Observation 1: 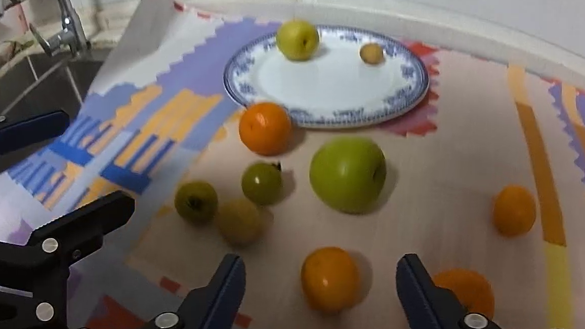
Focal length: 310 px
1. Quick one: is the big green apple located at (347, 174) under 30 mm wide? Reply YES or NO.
NO
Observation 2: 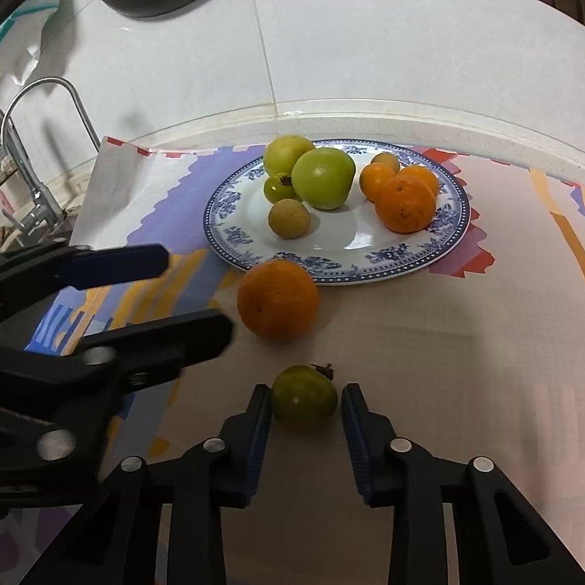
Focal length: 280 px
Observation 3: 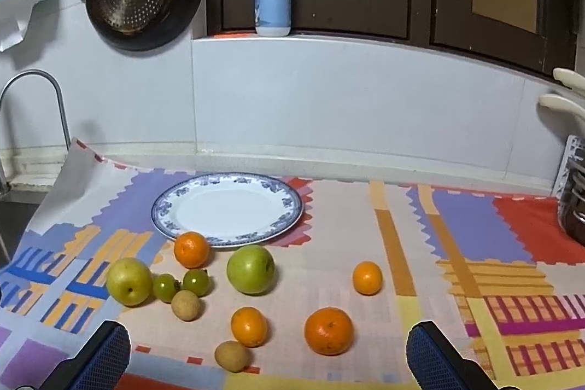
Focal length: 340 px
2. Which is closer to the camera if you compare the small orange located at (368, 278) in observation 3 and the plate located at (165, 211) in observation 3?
The small orange
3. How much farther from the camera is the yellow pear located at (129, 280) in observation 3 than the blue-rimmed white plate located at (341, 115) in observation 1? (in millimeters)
41 mm
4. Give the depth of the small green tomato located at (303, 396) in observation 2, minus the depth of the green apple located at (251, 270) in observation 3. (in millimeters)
-214 mm
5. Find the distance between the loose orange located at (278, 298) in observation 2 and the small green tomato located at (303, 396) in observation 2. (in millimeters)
45 mm
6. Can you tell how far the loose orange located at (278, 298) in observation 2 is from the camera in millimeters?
126 mm
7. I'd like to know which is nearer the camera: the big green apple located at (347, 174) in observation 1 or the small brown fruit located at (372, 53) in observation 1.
The big green apple
